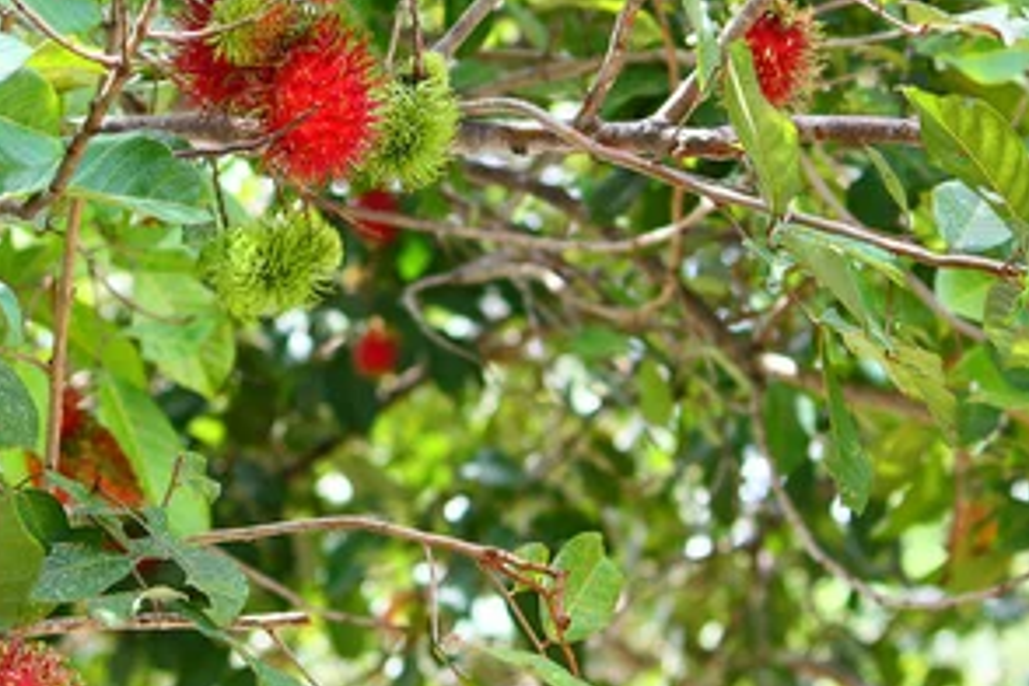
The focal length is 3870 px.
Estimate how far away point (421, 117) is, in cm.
128.8
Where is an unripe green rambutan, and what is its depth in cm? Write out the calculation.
Position in the image: (274, 264)
Endpoints: (211, 285), (337, 243)
Apparent span = √((337 − 211)² + (285 − 243)²) = 133 px
Physical span ≈ 4.5 cm
Depth = focal length × physical span / apparent span = 3870 × 4.5 / 133 = 130.9 cm
